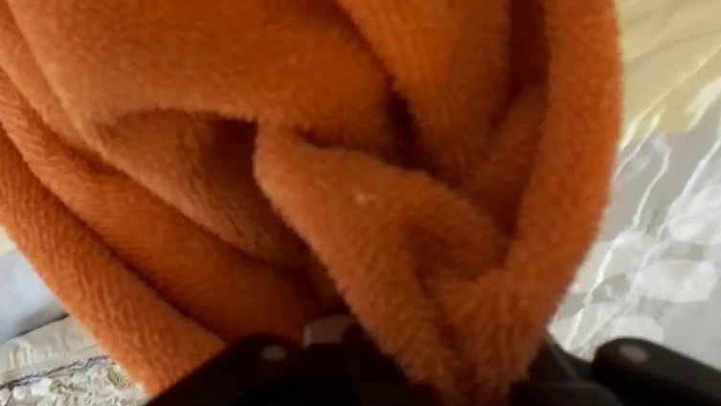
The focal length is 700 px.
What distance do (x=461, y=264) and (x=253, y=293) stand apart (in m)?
0.043

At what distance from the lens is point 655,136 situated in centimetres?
79.2

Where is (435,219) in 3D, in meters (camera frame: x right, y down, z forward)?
(0.012, 0.003, 0.122)

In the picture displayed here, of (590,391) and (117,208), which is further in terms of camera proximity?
(117,208)

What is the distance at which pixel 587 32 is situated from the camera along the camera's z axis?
129 mm

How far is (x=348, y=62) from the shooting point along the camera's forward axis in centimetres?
12.5

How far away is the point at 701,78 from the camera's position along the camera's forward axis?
2.461 ft

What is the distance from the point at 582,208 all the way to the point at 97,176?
0.091 m

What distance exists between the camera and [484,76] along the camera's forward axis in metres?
0.133

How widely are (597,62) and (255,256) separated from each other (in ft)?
0.237

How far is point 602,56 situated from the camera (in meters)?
0.129

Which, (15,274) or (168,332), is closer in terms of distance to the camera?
(168,332)

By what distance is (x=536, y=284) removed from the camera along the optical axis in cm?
11.9

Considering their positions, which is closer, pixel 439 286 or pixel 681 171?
pixel 439 286

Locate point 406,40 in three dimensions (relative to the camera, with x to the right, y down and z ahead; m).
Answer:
(0.008, -0.028, 0.124)

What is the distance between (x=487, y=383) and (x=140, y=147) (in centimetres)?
7.5

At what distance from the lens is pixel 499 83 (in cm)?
13.5
